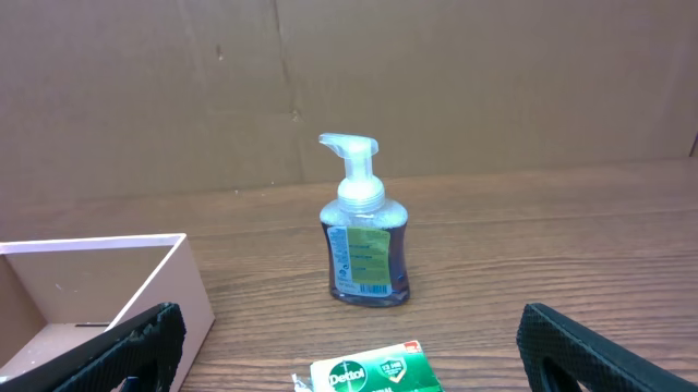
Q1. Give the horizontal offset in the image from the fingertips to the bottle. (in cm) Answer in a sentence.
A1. That's 1.3 cm to the right.

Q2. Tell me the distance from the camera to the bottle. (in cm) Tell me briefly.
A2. Looks like 31.2 cm.

